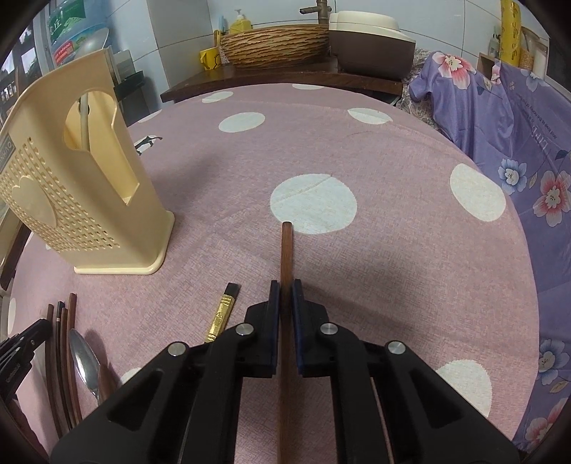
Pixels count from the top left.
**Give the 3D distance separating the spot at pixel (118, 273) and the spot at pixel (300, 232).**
~6.2 in

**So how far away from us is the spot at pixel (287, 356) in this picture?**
~4.2 in

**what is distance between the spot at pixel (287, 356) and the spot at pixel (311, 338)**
~1.5 in

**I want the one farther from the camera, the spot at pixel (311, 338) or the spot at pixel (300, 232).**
The spot at pixel (300, 232)

